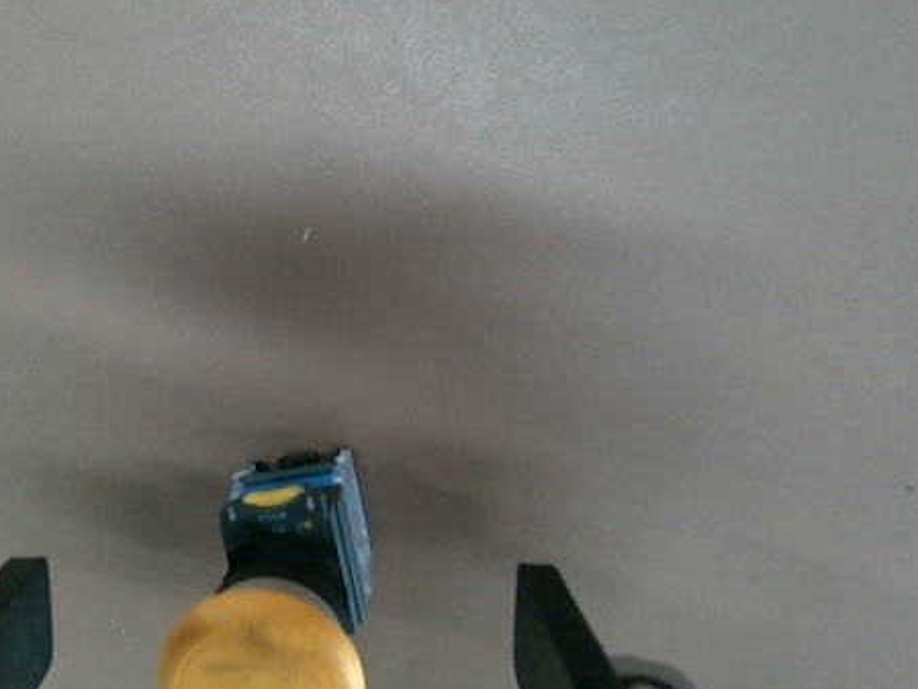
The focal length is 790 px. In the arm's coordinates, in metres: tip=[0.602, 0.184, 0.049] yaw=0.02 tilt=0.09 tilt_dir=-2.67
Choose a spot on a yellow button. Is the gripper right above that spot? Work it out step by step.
Yellow button: at (260, 687)
Going straight down, the gripper lands at: (290, 583)
Gap right in the image ~ -0.002 m
Gap up in the image ~ -0.006 m
Image right, in the arm's axes = (cos(yaw), sin(yaw)) = (cos(0.02), sin(0.02)) = (1.000, 0.020)
Image up, in the arm's axes = (-sin(yaw), cos(yaw)) = (-0.020, 1.000)
Move = gap right * image right + gap up * image up = -0.002 * (1.000, 0.020) + (-0.006) * (-0.020, 1.000) = (-0.002, -0.006) m
New position = tip + move = (0.602, 0.184) + (-0.002, -0.006) = (0.600, 0.178) m
Distance to move = sqrt((-0.002)**2 + (-0.006)**2) = 0.006 m
Lined up (within 0.02 m)? 0.006 < 0.02, so yes
